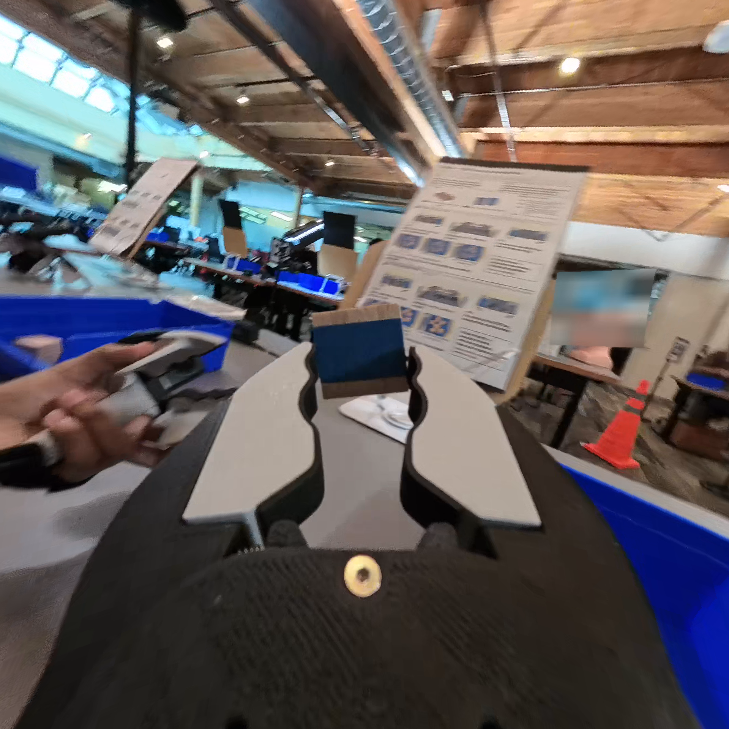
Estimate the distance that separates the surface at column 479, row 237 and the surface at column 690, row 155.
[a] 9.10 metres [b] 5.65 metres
b
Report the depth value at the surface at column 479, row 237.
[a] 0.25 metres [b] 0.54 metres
b
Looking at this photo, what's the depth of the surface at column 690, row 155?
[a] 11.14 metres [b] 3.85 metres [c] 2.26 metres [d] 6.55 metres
b
